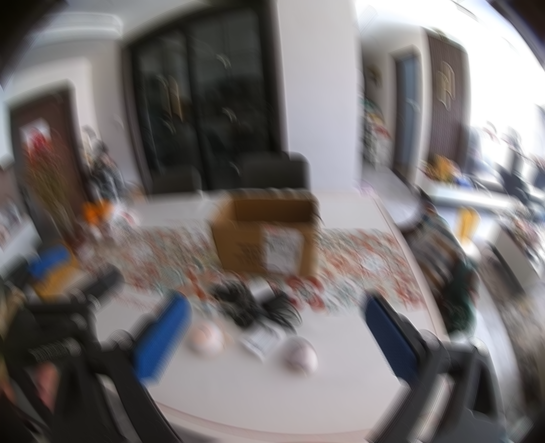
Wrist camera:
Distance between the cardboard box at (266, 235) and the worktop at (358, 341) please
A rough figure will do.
Approximately 29 centimeters
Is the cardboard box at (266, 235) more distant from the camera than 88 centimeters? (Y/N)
N
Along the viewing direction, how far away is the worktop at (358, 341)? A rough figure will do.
Approximately 35 centimeters
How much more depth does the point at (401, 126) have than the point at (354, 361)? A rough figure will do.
Approximately 250 centimeters
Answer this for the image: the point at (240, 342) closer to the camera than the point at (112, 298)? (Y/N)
Y
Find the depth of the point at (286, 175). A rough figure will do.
Approximately 104 centimeters
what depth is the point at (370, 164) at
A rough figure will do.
Approximately 359 centimeters
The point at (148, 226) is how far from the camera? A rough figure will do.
Approximately 78 centimeters
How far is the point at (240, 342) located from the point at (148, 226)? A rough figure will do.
Approximately 67 centimeters
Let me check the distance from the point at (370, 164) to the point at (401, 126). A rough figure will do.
Approximately 101 centimeters
